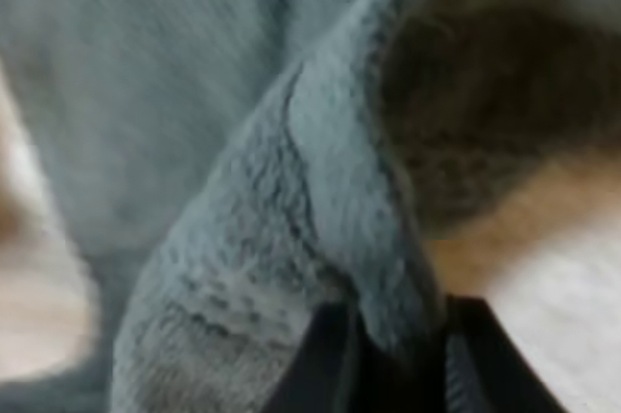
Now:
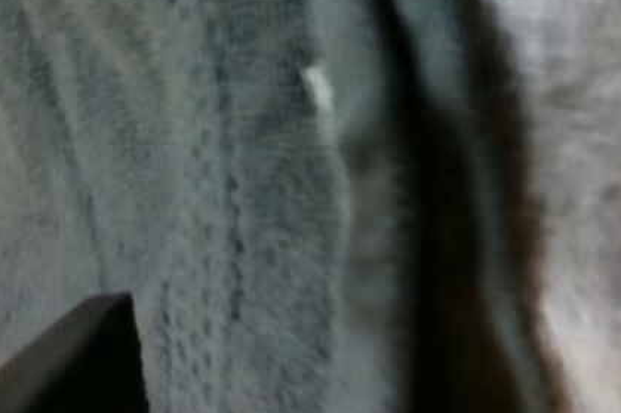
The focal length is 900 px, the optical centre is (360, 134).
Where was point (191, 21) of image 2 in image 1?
out of view
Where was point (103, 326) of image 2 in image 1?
on the gripper
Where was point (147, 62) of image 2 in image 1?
out of view
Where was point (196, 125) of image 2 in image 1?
out of view
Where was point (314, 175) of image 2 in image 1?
out of view
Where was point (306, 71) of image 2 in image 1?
out of view
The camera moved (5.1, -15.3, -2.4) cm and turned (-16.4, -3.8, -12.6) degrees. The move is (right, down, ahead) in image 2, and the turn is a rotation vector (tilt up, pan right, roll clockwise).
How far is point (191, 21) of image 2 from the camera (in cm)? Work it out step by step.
In image 1: out of view, so can't triangulate
Depth ≈ 15.4 cm
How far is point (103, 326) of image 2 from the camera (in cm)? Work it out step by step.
In image 1: it moves with the camera, so can't triangulate
Depth ≈ 8.6 cm
